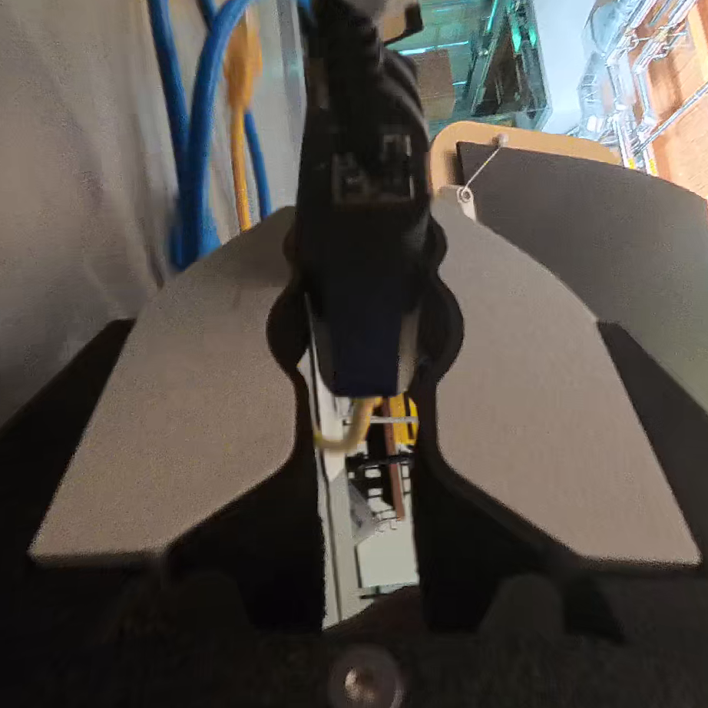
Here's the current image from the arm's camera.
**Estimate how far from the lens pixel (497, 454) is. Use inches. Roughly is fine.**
About 3 inches

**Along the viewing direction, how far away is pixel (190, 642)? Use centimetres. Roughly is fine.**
About 6 centimetres

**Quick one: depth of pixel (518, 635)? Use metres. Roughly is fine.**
About 0.06 metres

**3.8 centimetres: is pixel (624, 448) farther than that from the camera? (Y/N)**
Y

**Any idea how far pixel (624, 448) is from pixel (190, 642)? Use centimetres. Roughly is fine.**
About 5 centimetres

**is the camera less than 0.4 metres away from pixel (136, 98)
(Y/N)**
Y

